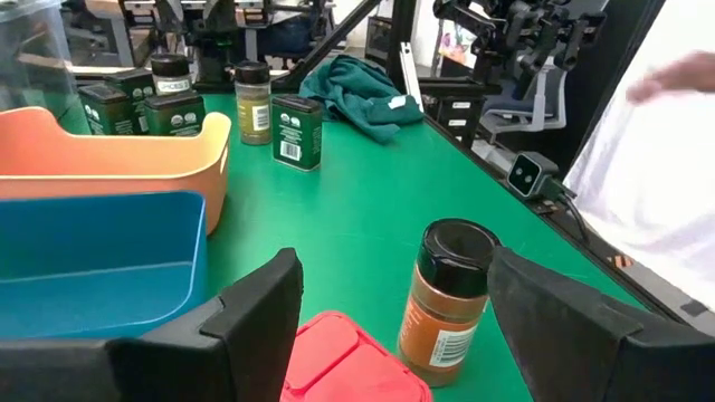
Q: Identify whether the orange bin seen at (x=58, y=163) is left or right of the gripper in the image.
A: Left.
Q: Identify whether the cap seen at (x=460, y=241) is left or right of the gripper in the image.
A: Right.
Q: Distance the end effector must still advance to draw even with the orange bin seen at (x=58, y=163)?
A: Approx. 27.0 cm.
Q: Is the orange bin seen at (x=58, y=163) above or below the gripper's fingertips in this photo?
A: Above.
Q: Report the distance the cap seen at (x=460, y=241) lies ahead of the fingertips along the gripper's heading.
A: Approx. 8.5 cm.
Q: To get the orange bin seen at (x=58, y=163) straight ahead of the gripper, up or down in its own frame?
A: Down.
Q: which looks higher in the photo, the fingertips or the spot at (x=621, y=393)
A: The fingertips.
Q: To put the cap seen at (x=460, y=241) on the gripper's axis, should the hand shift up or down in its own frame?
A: Down.
